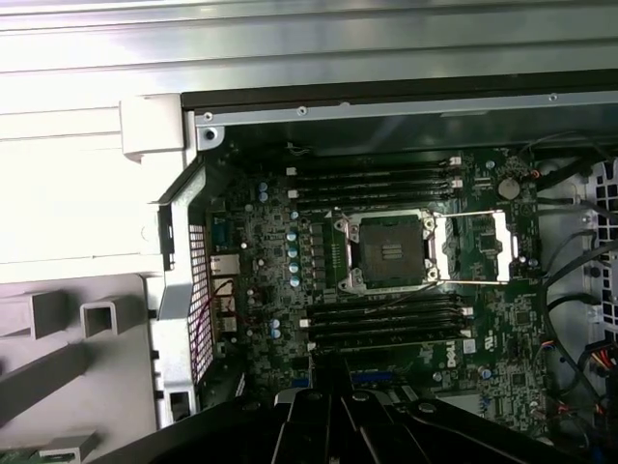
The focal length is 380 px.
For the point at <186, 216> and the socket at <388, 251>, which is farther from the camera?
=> socket at <388, 251>
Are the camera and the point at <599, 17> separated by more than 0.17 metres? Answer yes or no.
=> yes
